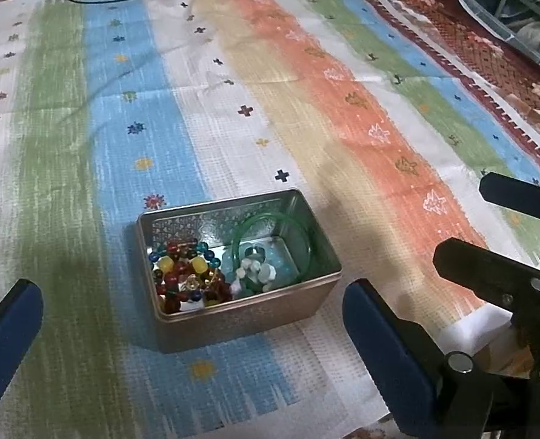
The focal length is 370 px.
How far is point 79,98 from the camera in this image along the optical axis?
42.4 centimetres

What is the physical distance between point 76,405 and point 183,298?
0.404ft

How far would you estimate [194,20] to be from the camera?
596 mm

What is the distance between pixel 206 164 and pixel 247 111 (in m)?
0.110

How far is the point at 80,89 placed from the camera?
1.424ft

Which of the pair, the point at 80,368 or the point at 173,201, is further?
the point at 173,201

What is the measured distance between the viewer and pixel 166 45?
0.532m

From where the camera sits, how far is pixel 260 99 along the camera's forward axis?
488 millimetres

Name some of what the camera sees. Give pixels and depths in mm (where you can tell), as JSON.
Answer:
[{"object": "striped cloth", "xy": [65, 120], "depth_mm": 395}, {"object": "multicoloured bead bracelet", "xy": [186, 269]}, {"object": "rectangular metal tin", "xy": [250, 315], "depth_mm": 265}, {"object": "green bangle", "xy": [271, 230]}]

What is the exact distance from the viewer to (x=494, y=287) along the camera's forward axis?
0.123 meters

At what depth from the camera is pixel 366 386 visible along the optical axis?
0.918 feet

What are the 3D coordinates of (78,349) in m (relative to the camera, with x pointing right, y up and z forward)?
(-0.143, -0.106, 0.250)

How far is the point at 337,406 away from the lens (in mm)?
264

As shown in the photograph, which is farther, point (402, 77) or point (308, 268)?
point (402, 77)

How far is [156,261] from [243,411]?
0.149 m

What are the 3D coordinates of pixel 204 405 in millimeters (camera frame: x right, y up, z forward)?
(-42, -139, 250)

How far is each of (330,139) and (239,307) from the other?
0.294m

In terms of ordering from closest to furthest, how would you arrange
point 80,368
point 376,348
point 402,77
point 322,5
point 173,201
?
1. point 376,348
2. point 80,368
3. point 173,201
4. point 402,77
5. point 322,5
